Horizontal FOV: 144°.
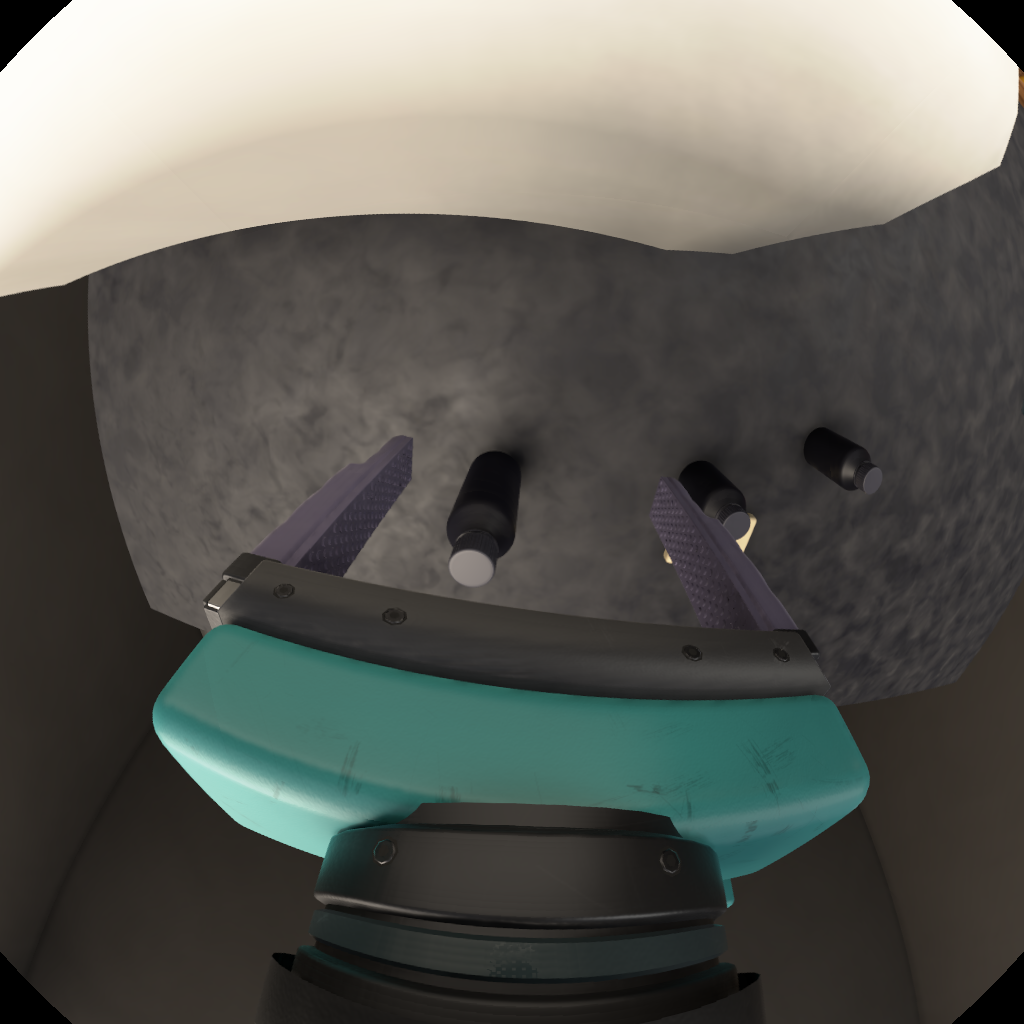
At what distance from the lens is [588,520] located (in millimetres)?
357

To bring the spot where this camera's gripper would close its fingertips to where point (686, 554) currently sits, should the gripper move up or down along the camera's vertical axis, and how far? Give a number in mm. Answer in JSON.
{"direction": "down", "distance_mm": 36}

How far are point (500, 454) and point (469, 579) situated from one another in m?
0.13

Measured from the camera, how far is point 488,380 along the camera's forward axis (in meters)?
0.31

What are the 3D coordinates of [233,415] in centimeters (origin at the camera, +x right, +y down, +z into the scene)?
(-27.4, -9.5, 32.7)

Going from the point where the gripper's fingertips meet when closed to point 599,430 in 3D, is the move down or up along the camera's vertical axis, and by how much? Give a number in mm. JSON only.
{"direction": "up", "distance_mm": 48}

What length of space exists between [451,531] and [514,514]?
0.04m

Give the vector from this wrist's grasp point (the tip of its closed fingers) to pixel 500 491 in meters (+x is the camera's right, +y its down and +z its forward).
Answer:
(-0.020, 0.005, 0.056)

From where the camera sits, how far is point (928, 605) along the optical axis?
0.39 meters

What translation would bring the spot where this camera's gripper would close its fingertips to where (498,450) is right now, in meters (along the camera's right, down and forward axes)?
(-0.023, -0.033, 0.125)

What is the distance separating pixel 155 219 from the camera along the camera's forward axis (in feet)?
0.27

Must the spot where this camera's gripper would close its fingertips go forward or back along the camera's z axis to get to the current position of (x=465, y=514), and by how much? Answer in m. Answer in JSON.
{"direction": "forward", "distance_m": 0.034}

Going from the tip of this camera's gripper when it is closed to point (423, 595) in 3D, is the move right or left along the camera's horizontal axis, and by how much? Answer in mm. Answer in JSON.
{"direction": "left", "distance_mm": 30}

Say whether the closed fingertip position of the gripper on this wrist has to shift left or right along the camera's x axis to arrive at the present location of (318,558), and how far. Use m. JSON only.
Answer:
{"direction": "left", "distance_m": 0.069}

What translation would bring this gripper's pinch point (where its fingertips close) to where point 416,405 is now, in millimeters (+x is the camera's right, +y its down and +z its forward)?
(-90, -69, 111)

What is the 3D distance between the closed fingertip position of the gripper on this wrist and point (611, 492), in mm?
155

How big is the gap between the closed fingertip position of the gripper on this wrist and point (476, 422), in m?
0.13

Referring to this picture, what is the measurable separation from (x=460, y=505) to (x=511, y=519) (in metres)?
0.03

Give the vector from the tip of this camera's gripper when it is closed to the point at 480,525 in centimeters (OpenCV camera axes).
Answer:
(-3.1, 2.6, 3.1)

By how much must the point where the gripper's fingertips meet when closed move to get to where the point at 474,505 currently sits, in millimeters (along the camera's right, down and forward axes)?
(-34, 14, 35)
